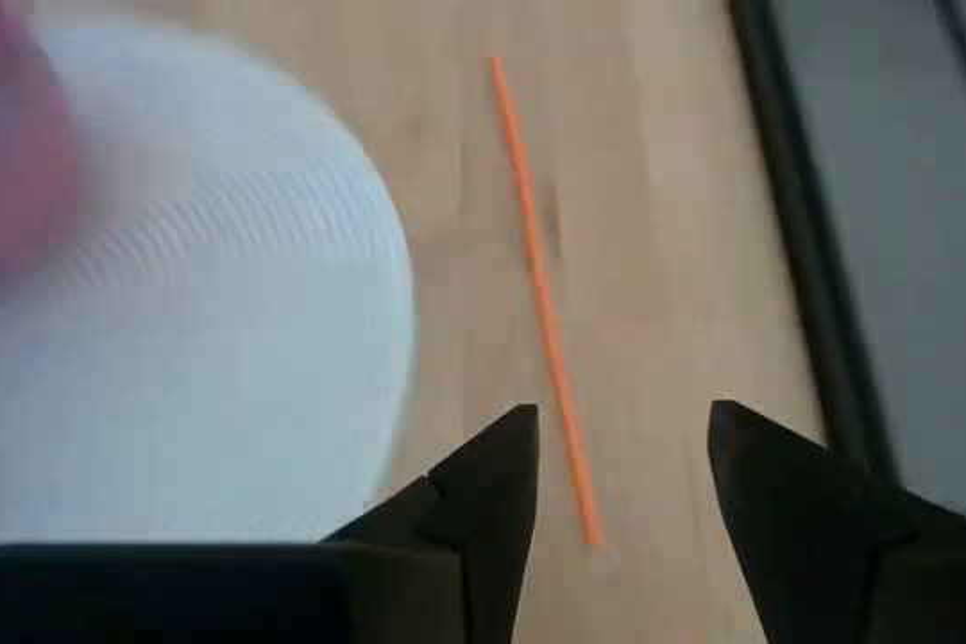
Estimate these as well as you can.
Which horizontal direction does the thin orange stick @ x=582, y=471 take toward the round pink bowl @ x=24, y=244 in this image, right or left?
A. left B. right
A.
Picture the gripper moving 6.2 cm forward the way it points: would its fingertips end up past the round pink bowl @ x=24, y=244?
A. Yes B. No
B.
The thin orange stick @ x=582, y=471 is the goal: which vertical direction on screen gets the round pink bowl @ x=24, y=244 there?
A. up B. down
B.
